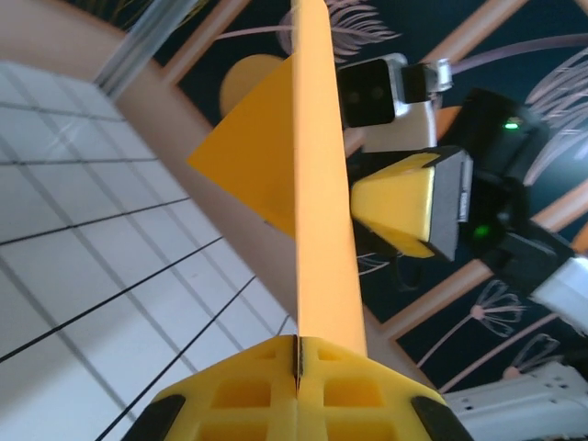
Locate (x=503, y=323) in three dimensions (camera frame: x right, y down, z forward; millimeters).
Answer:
(413, 198, 706)

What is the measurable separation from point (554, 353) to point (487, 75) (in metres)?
0.542

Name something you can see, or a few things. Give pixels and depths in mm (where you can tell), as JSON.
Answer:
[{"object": "paper", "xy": [322, 185]}, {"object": "wall", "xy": [478, 37], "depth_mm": 634}]

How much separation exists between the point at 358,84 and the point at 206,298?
1.338 feet

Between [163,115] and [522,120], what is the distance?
0.695 metres

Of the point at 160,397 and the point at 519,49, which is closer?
the point at 160,397

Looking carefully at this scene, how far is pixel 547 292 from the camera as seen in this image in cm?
31.0

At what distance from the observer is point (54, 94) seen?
0.585 metres

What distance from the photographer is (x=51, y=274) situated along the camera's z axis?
0.369 metres

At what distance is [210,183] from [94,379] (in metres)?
0.492

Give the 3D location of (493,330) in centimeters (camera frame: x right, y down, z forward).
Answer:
(39.8, 21.2, 71.1)

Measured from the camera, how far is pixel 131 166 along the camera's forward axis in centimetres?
62.5

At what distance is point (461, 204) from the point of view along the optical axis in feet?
0.662

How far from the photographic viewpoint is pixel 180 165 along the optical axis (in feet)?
2.535

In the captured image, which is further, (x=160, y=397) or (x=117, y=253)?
(x=117, y=253)

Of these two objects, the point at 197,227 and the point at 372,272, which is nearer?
the point at 197,227

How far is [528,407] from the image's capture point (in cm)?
38.7

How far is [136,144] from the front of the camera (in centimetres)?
69.2
